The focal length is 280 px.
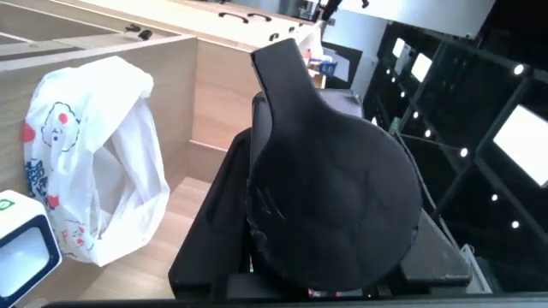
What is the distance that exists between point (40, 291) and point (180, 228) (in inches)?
12.93

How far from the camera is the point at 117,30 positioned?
81.3 centimetres

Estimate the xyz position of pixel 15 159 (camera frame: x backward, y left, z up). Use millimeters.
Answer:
(-359, 332, -9)

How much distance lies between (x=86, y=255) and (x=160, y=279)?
203 mm

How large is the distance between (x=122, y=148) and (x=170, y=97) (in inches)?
9.07

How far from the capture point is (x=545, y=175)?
2.630 metres

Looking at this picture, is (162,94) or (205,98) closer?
(162,94)

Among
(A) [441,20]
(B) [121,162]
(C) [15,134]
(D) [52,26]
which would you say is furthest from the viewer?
(A) [441,20]

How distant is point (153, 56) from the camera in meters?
0.590

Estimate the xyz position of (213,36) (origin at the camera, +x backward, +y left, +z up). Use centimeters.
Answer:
(-79.1, 16.7, 32.9)

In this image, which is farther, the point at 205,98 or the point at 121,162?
the point at 205,98

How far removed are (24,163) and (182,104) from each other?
0.462 meters

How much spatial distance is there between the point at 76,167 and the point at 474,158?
4218mm

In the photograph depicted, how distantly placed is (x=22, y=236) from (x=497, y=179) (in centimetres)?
408.9

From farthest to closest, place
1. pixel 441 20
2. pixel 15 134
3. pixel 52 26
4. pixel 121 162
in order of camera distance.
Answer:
pixel 441 20 > pixel 52 26 > pixel 121 162 > pixel 15 134

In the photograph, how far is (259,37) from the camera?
3.005 ft

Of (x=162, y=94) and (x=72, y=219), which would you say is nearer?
(x=72, y=219)

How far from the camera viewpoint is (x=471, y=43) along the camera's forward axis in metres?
4.100

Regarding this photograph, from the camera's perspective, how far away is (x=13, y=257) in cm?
32.3

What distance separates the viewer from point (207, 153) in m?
0.920

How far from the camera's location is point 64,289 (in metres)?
0.525

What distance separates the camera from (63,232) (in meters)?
0.427

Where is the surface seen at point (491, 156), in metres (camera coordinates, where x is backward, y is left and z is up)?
(-3.410, -2.684, -0.058)
